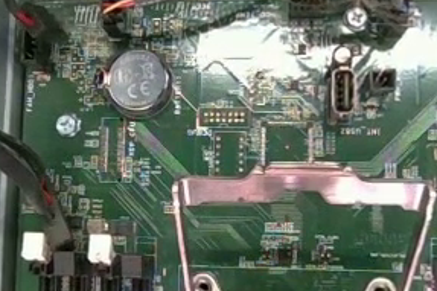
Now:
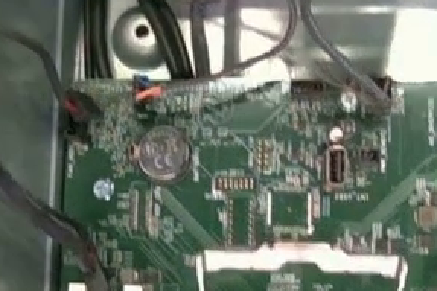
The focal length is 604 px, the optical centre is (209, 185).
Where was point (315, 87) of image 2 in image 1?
[318, 1]
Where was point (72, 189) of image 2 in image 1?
[31, 125]
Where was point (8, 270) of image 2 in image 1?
out of view
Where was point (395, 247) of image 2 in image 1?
hidden
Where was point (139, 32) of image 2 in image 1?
out of view
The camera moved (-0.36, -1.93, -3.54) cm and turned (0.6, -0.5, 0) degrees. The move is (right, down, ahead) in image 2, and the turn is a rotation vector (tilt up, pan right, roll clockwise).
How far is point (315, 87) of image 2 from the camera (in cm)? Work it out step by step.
Same point in image 1: (318, 1)
Lens distortion: small
Without the rotation = (318, 1) rotated by (-0.6, 0.5, 0) degrees = (323, 8)
Disparity in y = 8 - 87 = -79 px
Pixels from centre = 8 - 185 = -177 px
Depth = (focal length · move down - pixels from centre · move ahead) / disparity = (604 · (-1.93) - (-177) · (-3.54)) / (-79) = (-1165.72 - 626.58) / (-79) = -1792.3 / (-79) = 22.7 cm
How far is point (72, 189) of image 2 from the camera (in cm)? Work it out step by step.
Same point in image 1: (31, 125)
Lens distortion: small
Without the rotation = (31, 125) rotated by (-0.6, 0.5, 0) degrees = (37, 132)
Disparity in y = 132 - 189 = -57 px
Pixels from centre = 132 - 185 = -53 px
Depth = (focal length · move down - pixels from centre · move ahead) / disparity = (604 · (-1.93) - (-53) · (-3.54)) / (-57) = (-1165.72 - 187.62) / (-57) = -1353.34 / (-57) = 23.7 cm
